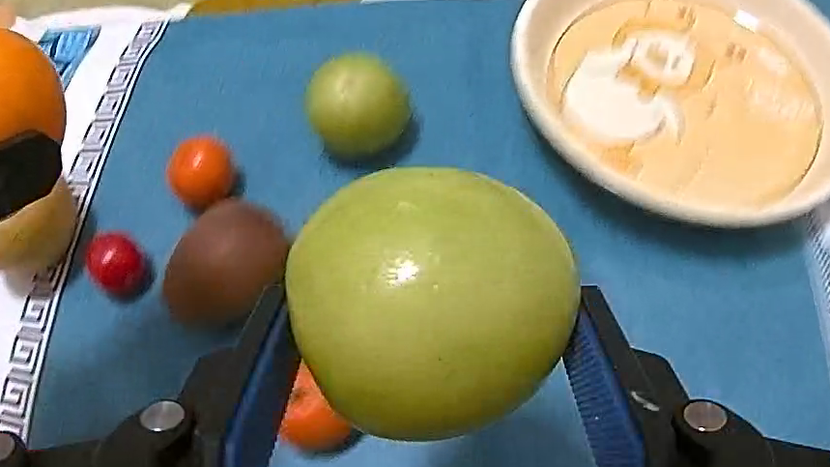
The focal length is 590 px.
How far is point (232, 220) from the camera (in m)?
0.253
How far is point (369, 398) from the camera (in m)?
0.089
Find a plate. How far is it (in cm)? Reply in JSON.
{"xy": [687, 81], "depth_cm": 31.2}
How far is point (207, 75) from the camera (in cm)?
36.3
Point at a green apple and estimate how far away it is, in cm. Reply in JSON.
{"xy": [429, 282], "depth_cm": 8.8}
